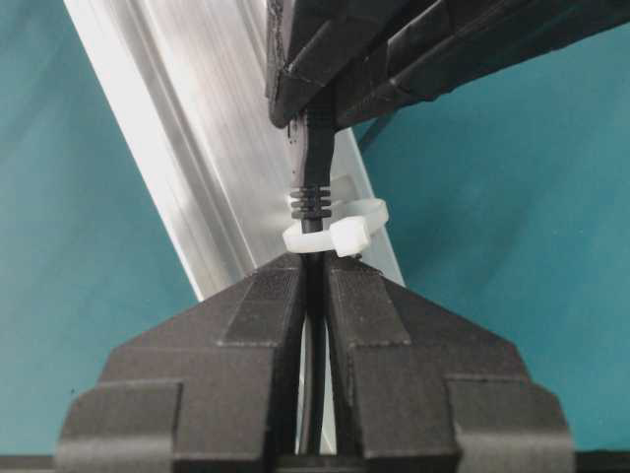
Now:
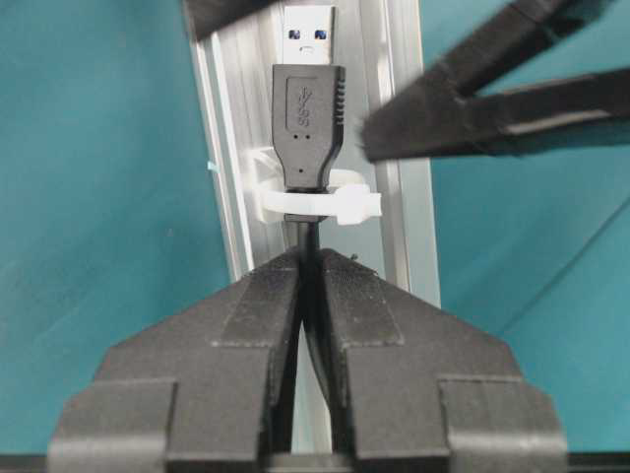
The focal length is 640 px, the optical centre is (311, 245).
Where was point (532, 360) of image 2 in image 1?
[475, 92]
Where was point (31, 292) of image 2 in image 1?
out of view
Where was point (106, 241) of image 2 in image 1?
out of view
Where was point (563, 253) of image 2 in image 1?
out of view
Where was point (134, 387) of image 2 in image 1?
on the gripper
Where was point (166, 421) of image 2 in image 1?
on the gripper
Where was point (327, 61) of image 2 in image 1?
out of view
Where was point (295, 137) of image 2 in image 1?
moved
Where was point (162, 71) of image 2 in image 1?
out of view
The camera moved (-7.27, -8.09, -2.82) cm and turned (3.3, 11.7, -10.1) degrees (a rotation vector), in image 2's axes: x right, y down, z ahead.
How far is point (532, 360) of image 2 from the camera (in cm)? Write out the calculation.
Match in image 1: (475, 92)
Lens distortion: small
Without the rotation = (475, 92) rotated by (-3.3, -11.7, 10.1) degrees = (360, 153)
Shift in y = 153 - 360 = -207 px
Pixels from centre = 153 - 245 = -92 px
Depth = (focal length * move down - pixels from centre * move ahead) / shift = (640 * (-8.09) - (-92) * (-2.82)) / (-207) = (-5177.6 - 259.44) / (-207) = -5437.04 / (-207) = 26.3 cm
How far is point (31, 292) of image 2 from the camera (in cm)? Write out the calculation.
Match in image 1: out of view, so can't triangulate
Depth ~ 18.5 cm
